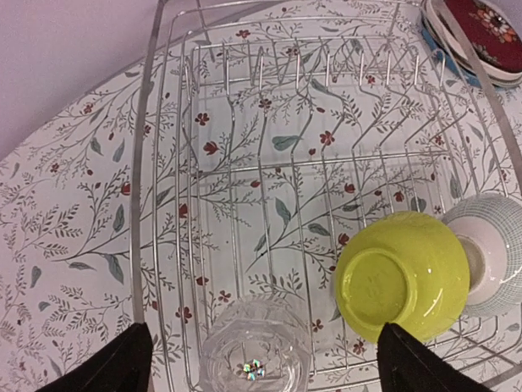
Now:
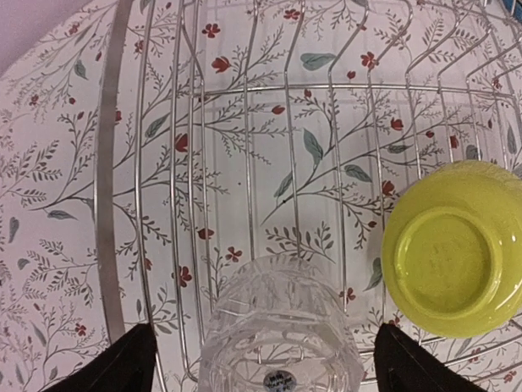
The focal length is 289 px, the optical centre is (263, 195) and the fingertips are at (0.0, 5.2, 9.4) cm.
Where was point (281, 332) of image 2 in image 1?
[253, 332]
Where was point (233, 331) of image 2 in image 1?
[221, 334]
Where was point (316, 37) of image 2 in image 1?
[284, 122]
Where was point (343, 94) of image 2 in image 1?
[305, 168]
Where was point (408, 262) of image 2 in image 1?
[351, 291]
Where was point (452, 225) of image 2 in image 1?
[380, 261]
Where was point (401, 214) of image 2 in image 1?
[344, 256]
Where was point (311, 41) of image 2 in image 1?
[280, 125]
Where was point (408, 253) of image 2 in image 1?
[350, 284]
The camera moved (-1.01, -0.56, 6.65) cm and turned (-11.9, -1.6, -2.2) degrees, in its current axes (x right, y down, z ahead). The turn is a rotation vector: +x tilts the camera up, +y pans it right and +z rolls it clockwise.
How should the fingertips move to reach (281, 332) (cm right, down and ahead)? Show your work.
Same point in image 1: (253, 332)
Lens distortion: noticeable, but triangulation still works here
Corrected for the turn = (253, 332) rotated by (11.9, 1.6, 2.2) degrees = (258, 264)
Disparity in y = 264 - 332 = -68 px
Pixels from centre = 264 - 195 = 69 px
Depth = (focal length * move down - pixels from centre * move ahead) / disparity = (289 * (-0.56) - 69 * 6.65) / (-68) = (-161.84 - 458.85) / (-68) = -620.69 / (-68) = 9.1 cm
Right of the camera ≈ 0.6 cm
Down from the camera ≈ 4.7 cm
Offset = (right, down, depth) - fingertips = (0.6, 4.7, 9.1) - (0.0, 5.2, 9.4) = (0.6, -0.5, -0.3) cm
Is that point where the fingertips would close? yes
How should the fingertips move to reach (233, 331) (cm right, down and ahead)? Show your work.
Same point in image 1: (221, 334)
Lens distortion: too large to triangulate
Estimated depth ≈ 9.8 cm
Right of the camera ≈ -1.1 cm
Down from the camera ≈ 5.0 cm
Offset = (right, down, depth) - fingertips = (-1.1, 5.0, 9.8) - (0.0, 5.2, 9.4) = (-1.1, -0.2, 0.4) cm
Is that point where the fingertips would close? yes
